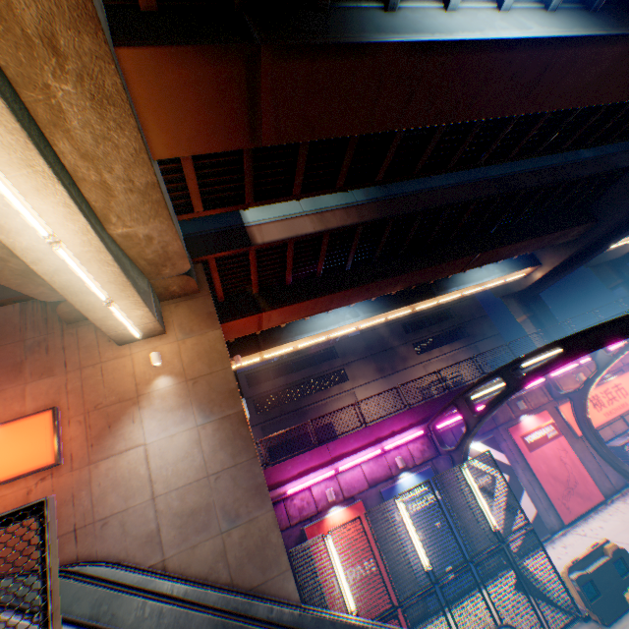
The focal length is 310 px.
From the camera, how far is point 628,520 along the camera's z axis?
41.8ft

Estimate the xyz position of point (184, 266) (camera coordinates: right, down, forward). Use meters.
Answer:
(-4.33, -1.58, 10.45)

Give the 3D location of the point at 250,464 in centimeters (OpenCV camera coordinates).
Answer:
(-196, 456, 957)

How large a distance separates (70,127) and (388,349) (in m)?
37.7

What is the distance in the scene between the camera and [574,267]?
2695 centimetres

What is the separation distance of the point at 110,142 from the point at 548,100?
12.6 meters

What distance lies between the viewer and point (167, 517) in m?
8.71

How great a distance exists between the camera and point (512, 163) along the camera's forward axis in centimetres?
1853

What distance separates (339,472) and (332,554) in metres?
4.71

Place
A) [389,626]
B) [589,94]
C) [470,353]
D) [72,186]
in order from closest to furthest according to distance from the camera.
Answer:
[72,186] → [389,626] → [589,94] → [470,353]

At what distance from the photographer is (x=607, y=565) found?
9.28 m

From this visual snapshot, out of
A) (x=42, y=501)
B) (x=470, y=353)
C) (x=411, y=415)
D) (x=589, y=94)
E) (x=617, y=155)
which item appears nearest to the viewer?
(x=42, y=501)

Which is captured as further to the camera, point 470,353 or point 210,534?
point 470,353

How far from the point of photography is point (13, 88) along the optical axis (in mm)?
4500

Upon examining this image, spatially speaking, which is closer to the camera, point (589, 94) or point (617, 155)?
point (589, 94)

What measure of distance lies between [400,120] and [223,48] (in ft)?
16.2

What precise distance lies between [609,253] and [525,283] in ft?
45.8

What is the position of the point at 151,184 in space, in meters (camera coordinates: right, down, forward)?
(-3.42, -2.74, 6.62)

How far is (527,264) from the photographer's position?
27375 mm

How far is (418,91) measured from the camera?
803cm

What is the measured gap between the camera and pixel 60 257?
6.60 metres

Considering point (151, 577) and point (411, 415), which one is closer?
point (151, 577)

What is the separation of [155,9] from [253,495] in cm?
1157
